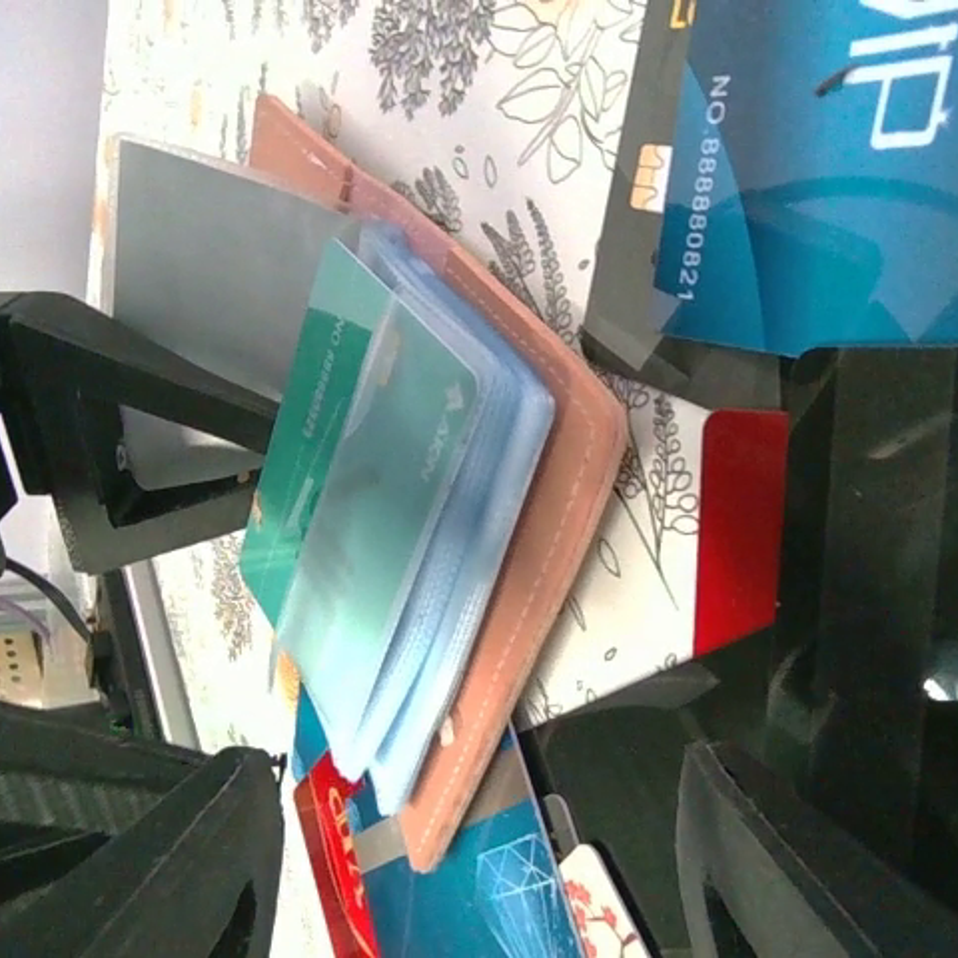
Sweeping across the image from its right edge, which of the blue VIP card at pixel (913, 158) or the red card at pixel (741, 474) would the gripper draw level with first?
the blue VIP card

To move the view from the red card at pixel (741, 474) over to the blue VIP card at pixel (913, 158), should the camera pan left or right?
right

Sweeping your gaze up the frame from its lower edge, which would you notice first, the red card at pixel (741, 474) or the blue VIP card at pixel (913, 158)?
the red card

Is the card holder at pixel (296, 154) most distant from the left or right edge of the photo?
right

